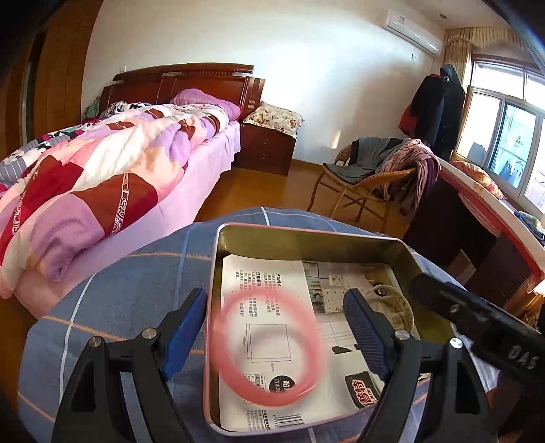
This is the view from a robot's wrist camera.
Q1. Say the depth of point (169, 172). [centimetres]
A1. 55.6 centimetres

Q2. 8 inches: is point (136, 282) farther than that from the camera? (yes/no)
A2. no

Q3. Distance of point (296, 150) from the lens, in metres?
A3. 2.239 metres

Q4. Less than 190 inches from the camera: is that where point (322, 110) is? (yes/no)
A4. yes

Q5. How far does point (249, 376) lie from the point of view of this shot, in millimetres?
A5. 120 millimetres

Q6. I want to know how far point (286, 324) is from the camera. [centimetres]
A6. 15.8 centimetres

